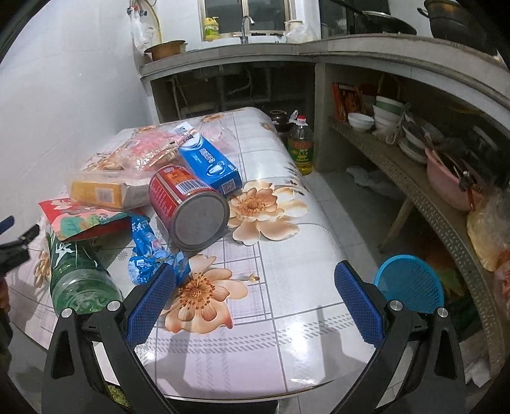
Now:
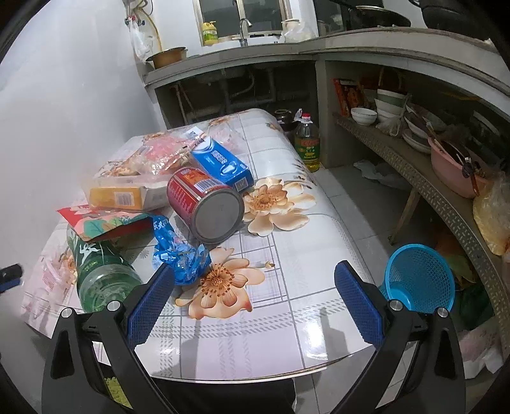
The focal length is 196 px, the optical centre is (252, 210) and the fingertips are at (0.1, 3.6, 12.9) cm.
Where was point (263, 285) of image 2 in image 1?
[245, 300]
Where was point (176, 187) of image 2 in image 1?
[158, 186]
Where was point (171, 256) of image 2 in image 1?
[147, 264]
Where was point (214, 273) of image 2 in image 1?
[194, 283]
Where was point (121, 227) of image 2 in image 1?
[98, 227]
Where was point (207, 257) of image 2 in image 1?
[186, 266]
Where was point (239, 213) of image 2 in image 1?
[224, 218]
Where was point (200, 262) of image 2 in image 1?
[178, 270]
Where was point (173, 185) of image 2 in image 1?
[155, 184]
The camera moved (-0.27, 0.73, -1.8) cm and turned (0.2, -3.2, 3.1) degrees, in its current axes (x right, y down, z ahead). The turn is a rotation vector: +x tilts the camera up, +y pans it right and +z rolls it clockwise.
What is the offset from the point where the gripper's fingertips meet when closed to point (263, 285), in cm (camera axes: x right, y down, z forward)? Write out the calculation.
Same point in image 1: (245, 300)
Lens distortion: too large to triangulate
Depth by eye: about 16.9 cm
Right of the camera: about 1.0 cm
Down from the camera: about 6.8 cm
From the fingertips = (right, down, depth) - fingertips = (1.0, 6.8, 16.9) - (0.1, 3.6, 12.9) = (0.9, 3.2, 4.0) cm
Between the fingers? no
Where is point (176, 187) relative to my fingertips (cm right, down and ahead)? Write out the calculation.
Same point in image 1: (158, 186)
Lens distortion: small
Without the rotation = (158, 186) rotated by (-0.2, 3.2, -3.1) degrees = (170, 192)
Parallax in x = 170 - 176 = -6 px, too small to triangulate
Depth by eye: about 21.0 cm
Right of the camera: about -8.6 cm
Down from the camera: about -2.7 cm
From the fingertips = (right, down, depth) - fingertips = (-8.6, -2.7, 21.0) - (0.1, 3.6, 12.9) = (-8.7, -6.3, 8.1) cm
Between the fingers? no
